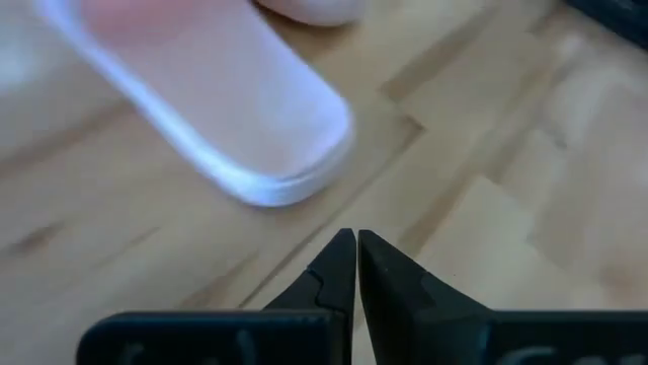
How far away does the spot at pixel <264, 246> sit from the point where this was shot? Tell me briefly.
The camera is 16.9 cm from the spot at pixel <264, 246>.
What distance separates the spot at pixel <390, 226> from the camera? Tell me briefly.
About 19.2 cm from the camera.
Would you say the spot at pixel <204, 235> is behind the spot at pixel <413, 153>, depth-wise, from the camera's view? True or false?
false
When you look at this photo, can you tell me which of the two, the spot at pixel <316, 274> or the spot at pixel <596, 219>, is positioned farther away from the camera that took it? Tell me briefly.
The spot at pixel <596, 219>, it's more distant.
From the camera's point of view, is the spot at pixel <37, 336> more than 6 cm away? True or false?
true
